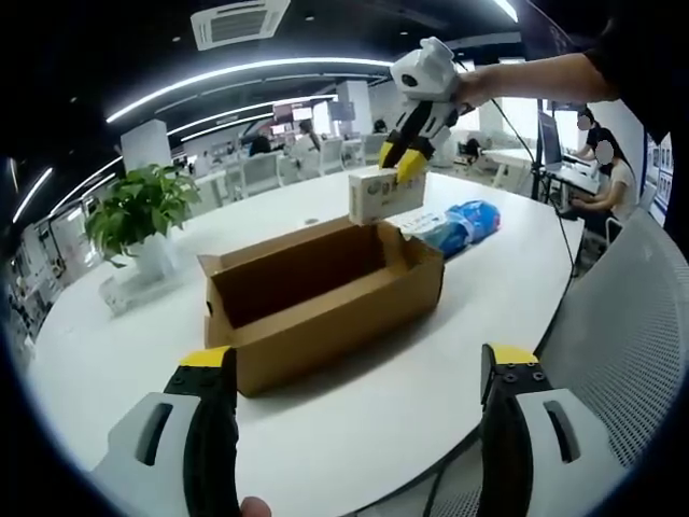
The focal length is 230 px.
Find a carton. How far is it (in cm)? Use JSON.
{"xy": [385, 195], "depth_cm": 27.6}
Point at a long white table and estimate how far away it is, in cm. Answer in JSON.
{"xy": [355, 416], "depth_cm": 18.8}
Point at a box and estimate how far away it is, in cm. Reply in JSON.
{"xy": [323, 302], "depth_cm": 34.8}
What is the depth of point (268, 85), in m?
4.36
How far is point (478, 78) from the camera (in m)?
0.22
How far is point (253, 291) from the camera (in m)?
0.32
